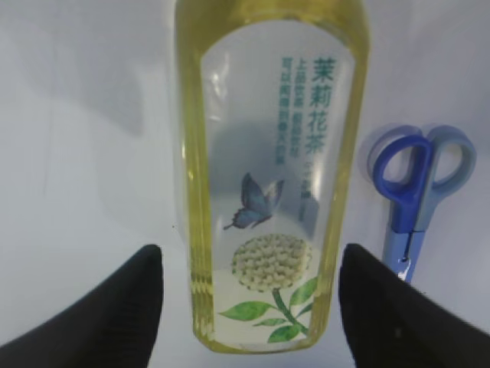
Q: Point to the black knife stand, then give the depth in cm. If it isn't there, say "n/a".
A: n/a
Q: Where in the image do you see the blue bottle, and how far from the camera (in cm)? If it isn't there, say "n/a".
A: n/a
